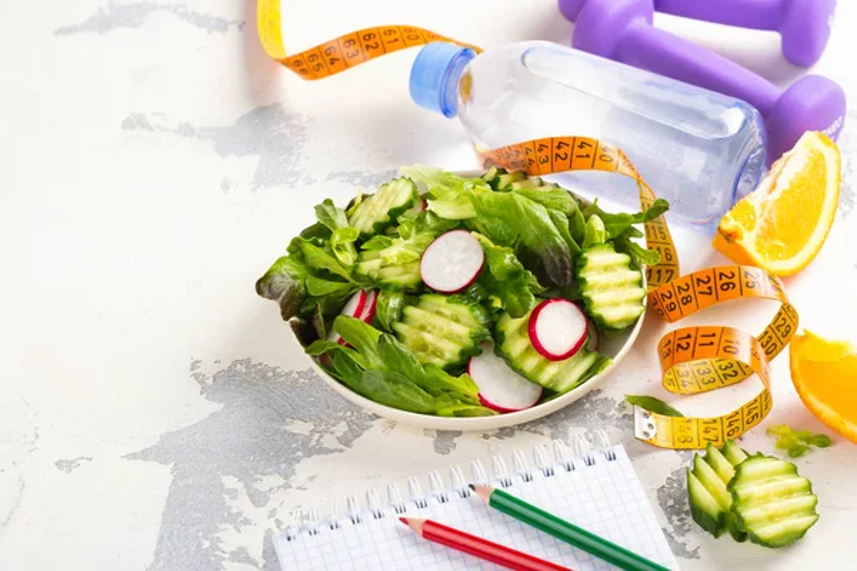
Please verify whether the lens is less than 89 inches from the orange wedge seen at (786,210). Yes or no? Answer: yes
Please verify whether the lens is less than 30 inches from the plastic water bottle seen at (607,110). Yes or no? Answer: no
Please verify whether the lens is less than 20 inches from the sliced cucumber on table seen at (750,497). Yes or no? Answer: no
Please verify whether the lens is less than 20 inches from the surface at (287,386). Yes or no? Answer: no
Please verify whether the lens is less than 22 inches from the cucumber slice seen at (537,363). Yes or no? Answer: no
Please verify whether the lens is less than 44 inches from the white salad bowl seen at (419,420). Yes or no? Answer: yes
